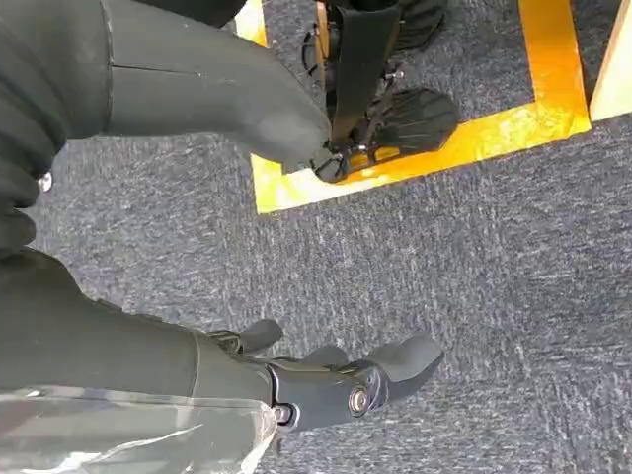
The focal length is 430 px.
**Give the depth of the spot at [545, 288] relative to the camera. Roughly is fine. Tell me briefly.**
58 centimeters.

**the depth at the spot at [500, 364]? Roughly is fine. Tell me briefly.**
Close to 60 centimeters.

**Where along the depth axis is the spot at [404, 168], counting from the camera? Roughly is fine. Tell me briefly.**
The camera is 68 centimeters from the spot at [404, 168].

**Under 100 centimeters from the camera, the spot at [490, 420]?**
yes

**The spot at [294, 24] and the spot at [481, 53]: which is further from the camera? Tell me briefly.**
It would be the spot at [294, 24].

**Give an estimate of the distance between the spot at [481, 53] and the spot at [294, 24]. Roughly is fine. Tell me briefly.**
Around 36 centimeters, point to point.

**How far away does the spot at [221, 175] sit from the point where this was shot? Roughly is fine. Tell me briefly.**
Somewhere near 84 centimeters.

**How far from the spot at [490, 420] is the spot at [221, 175]? Roughly is fine. Tell me briefly.**
Estimated: 63 centimeters.

